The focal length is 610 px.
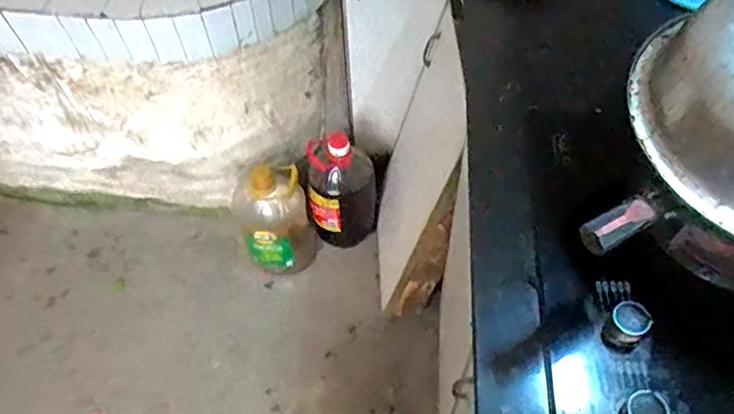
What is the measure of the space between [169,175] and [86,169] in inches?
7.59

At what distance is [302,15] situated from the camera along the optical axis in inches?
46.65

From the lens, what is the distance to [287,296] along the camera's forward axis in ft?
5.072

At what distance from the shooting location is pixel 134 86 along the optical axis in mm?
1201

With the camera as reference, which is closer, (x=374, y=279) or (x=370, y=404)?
(x=370, y=404)

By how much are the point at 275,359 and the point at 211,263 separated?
300 millimetres

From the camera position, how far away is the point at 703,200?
1.769 feet

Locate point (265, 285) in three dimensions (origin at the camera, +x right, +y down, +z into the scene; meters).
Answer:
(-0.256, 0.199, 1.546)

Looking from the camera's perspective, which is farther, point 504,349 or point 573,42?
point 573,42

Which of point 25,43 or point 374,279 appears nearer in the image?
point 25,43

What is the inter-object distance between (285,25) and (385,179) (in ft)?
1.718

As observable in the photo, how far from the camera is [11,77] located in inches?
48.15

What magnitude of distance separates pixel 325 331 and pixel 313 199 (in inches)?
12.72

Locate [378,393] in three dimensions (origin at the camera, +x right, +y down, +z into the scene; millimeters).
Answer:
(26, 425, 1388)

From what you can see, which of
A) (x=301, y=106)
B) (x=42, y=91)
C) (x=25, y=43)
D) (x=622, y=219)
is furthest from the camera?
(x=301, y=106)

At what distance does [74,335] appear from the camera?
151.5cm

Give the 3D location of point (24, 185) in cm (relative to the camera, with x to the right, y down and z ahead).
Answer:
(-87.9, -5.4, 159.6)

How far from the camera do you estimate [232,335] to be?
150.7cm

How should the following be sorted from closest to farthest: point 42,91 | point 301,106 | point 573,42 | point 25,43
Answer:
point 573,42 < point 25,43 < point 42,91 < point 301,106

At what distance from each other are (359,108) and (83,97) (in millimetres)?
609

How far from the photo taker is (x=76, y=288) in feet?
5.030

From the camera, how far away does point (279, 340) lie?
1493 millimetres

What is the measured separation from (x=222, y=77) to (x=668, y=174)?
0.883m
